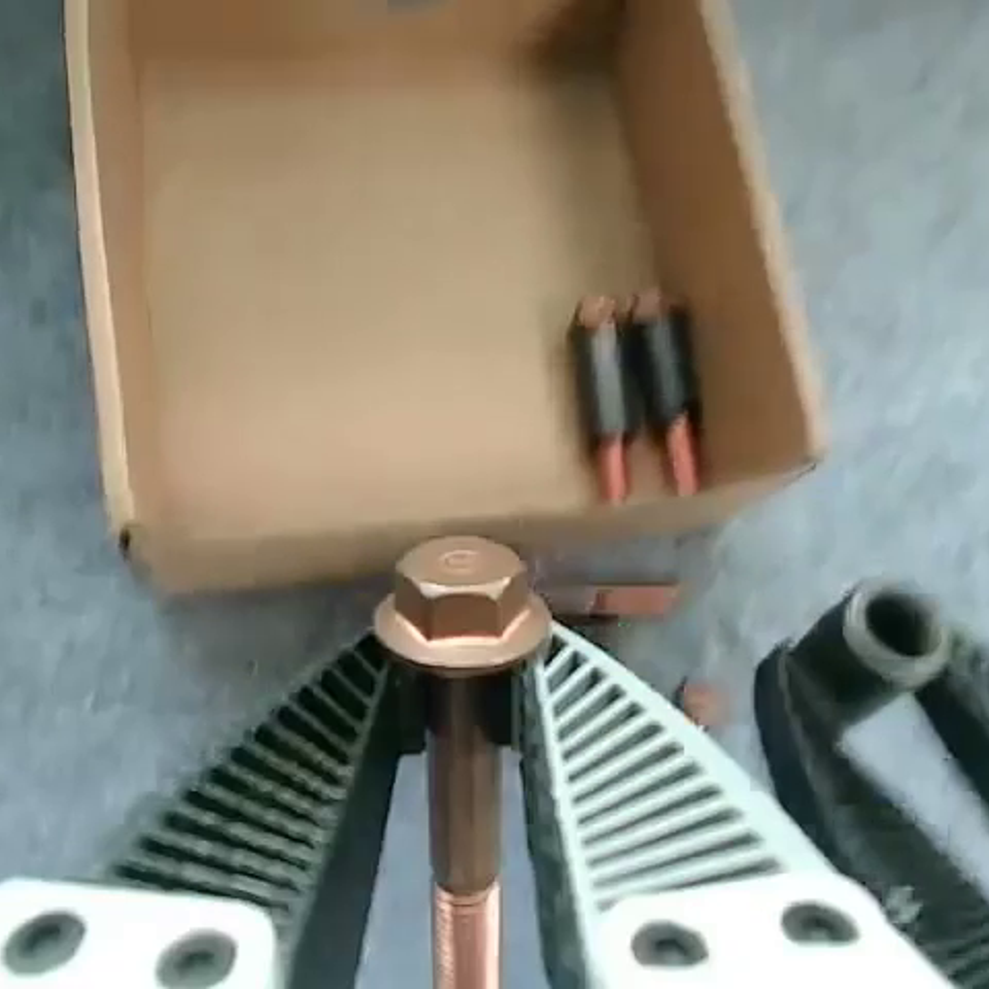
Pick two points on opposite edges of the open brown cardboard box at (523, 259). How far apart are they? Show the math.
Physical size ~ 18.2 cm
Edge pixels: (84, 301), (781, 235)
Size in pixels = sqrt((781 - 84)**2 + (301 - 235)**2) = 700 px
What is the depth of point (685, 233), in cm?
30.4
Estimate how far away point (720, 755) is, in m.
0.095
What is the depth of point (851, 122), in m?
0.347
